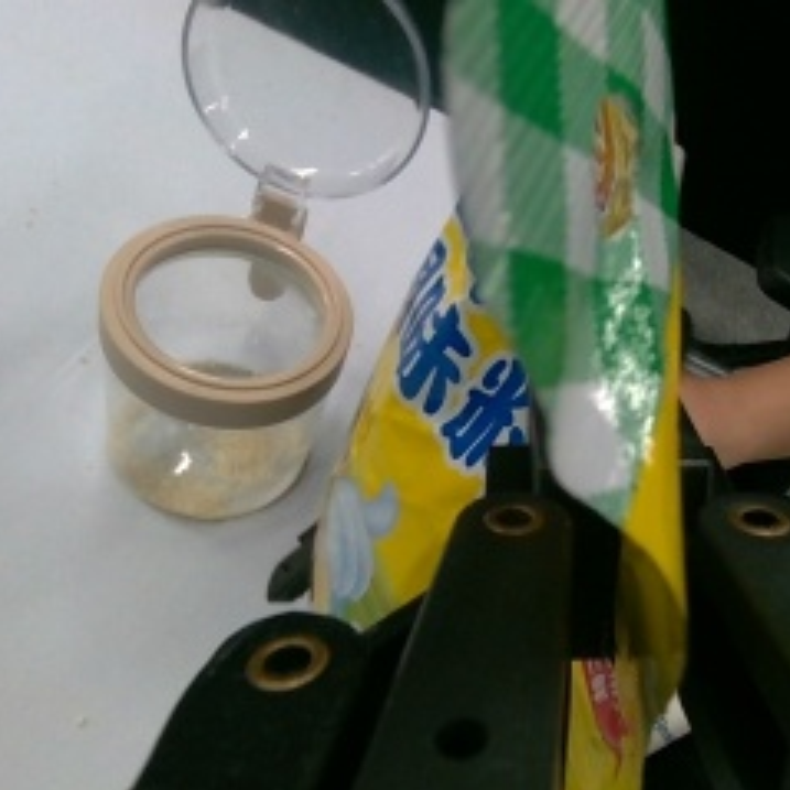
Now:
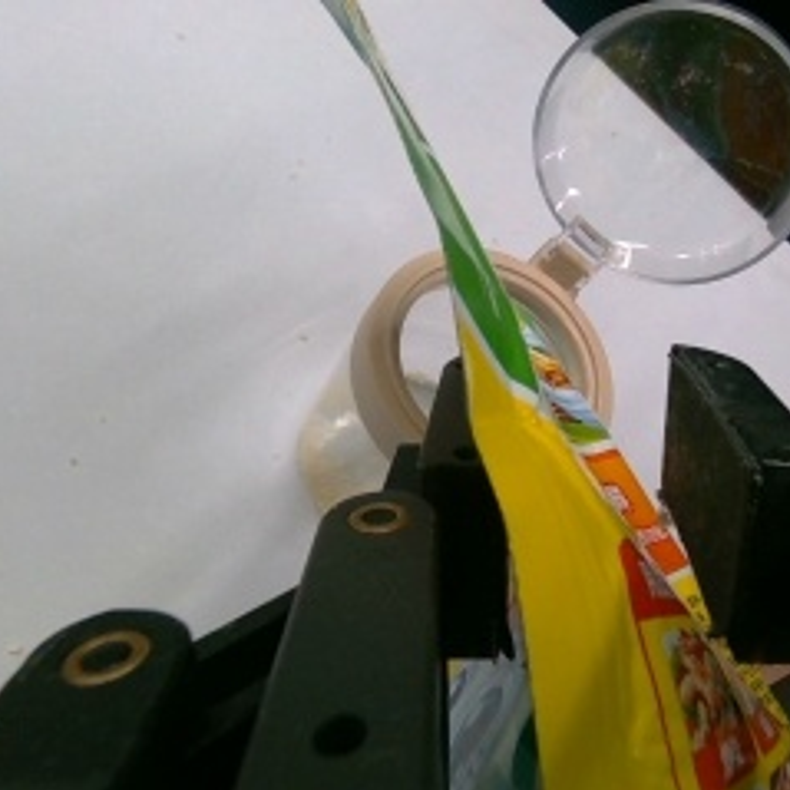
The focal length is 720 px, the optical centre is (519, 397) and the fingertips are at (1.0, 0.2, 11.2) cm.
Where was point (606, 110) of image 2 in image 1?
[249, 51]
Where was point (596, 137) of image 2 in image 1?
[249, 78]
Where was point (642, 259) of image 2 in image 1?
[326, 181]
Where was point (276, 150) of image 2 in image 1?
[3, 206]
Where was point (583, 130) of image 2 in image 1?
[235, 74]
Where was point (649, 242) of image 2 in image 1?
[330, 162]
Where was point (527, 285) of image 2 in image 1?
[247, 236]
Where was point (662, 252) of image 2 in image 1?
[341, 171]
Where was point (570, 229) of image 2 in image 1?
[265, 177]
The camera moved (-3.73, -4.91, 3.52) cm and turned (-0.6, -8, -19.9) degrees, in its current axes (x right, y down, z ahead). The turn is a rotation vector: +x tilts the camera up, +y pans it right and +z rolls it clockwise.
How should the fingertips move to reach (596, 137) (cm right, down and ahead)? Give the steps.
Same point in image 1: (249, 78)
Lens distortion: small
Corrected for the turn = (249, 78) rotated by (0.6, 8, 19.9) degrees = (476, 25)
Parallax in x = 476 − 596 = -120 px
Pixels from centre = 476 − 519 = -43 px
Depth = (focal length × move right − pixels from centre × move ahead) / parallax = (720 × (-3.73) − (-43) × 3.52) / (-120) = (-2685.6 − (-151.36)) / (-120) = -2534.24 / (-120) = 21.1 cm
Right of the camera = (x − centre x) × depth / focal length = (596 − 519) × 21.1 / 720 = 2.3 cm
Down from the camera = (y − centre y) × depth / focal length = (137 − 397) × 21.1 / 720 = -7.6 cm
From the fingertips = (right, down, depth) − fingertips = (2.3, -7.6, 21.1) − (1.0, 0.2, 11.2) = (1.3, -7.8, 9.9) cm
Would the fingertips close on that exact spot? no
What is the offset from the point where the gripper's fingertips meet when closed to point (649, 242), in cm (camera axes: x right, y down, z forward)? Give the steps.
Same point in image 1: (330, 162)
Lens distortion: small
Corrected for the turn = (330, 162) rotated by (0.6, 8, 19.9) degrees = (522, 126)
Parallax in x = 522 − 649 = -127 px
Pixels from centre = 522 − 519 = 3 px
Depth = (focal length × move right − pixels from centre × move ahead) / parallax = (720 × (-3.73) − 3 × 3.52) / (-127) = (-2685.6 − 10.56) / (-127) = -2696.16 / (-127) = 21.2 cm
Right of the camera = (x − centre x) × depth / focal length = (649 − 519) × 21.2 / 720 = 3.8 cm
Down from the camera = (y − centre y) × depth / focal length = (242 − 397) × 21.2 / 720 = -4.6 cm
From the fingertips = (right, down, depth) − fingertips = (3.8, -4.6, 21.2) − (1.0, 0.2, 11.2) = (2.8, -4.8, 10.0) cm
Would the fingertips close on that exact spot? no
